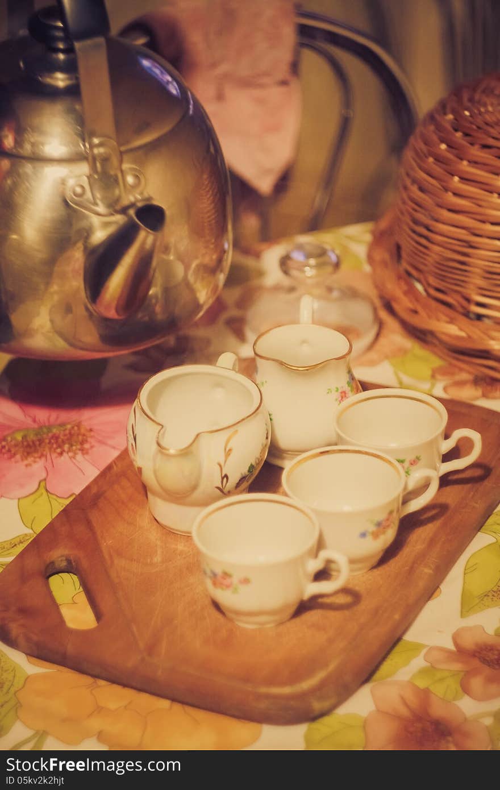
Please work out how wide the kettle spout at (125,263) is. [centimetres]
4.3 cm
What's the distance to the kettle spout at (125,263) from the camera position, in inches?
31.7 in
